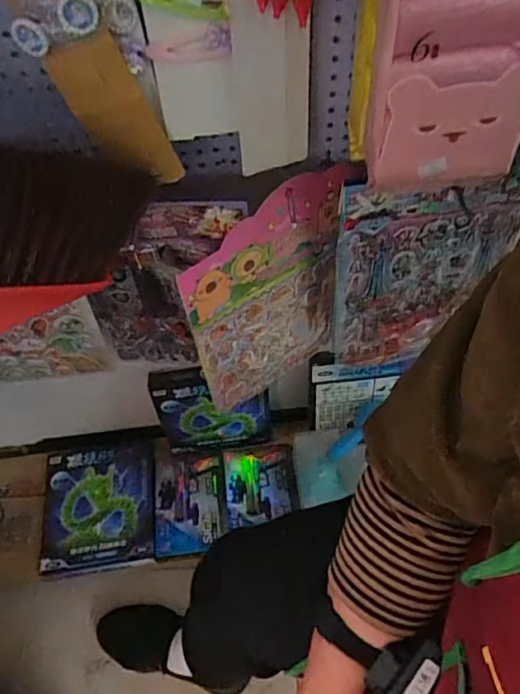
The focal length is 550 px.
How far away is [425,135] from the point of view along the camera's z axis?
0.395m

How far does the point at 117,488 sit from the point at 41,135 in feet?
2.100

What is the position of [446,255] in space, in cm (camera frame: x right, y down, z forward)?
(19.8, -9.7, 58.1)

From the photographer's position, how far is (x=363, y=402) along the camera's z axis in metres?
0.938

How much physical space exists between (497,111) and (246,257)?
24.1 cm

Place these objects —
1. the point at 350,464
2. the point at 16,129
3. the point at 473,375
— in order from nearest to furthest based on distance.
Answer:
the point at 473,375 < the point at 16,129 < the point at 350,464

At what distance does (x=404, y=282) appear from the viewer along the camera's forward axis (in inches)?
23.68

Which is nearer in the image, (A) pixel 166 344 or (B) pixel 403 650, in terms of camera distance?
(B) pixel 403 650

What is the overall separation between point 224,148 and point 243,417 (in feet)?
1.737

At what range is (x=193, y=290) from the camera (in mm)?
508

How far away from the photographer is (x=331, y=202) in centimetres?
54.8

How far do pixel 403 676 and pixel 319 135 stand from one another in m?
0.449

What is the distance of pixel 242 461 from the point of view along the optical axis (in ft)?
3.183

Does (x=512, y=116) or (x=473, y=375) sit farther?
(x=512, y=116)

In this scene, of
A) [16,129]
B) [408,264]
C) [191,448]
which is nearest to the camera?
[16,129]

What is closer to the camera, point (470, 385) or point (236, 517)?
point (470, 385)

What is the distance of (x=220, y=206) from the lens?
1.602 feet

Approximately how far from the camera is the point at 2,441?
3.292 feet

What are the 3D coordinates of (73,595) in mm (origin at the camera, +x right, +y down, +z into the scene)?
(-312, 415, 918)

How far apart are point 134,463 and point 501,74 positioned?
0.842 m

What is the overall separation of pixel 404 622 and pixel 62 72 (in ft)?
1.531

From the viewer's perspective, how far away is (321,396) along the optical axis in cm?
91.4

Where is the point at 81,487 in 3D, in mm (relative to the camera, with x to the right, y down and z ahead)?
(-312, 246, 958)
